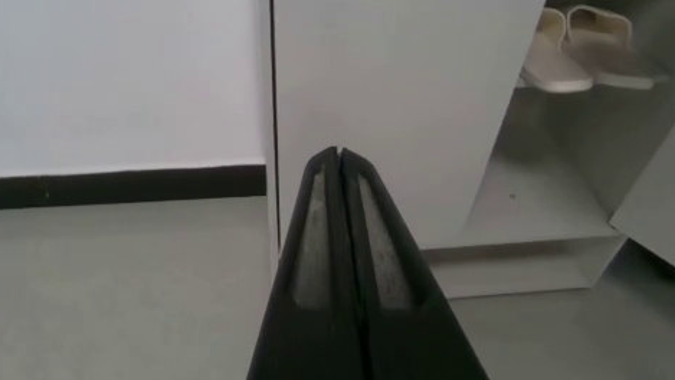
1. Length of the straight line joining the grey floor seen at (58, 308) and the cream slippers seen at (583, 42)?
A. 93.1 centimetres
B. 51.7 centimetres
A
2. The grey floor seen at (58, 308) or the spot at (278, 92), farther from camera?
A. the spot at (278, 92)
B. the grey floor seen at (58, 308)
B
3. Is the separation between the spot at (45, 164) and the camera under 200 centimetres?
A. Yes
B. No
A
